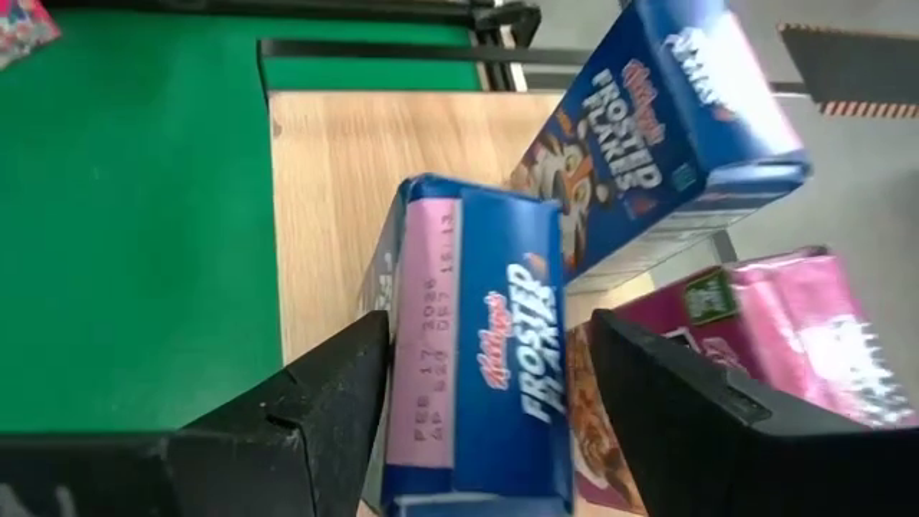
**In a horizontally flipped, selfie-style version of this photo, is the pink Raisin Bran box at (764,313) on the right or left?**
Left.

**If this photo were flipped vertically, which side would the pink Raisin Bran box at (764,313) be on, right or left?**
Right.

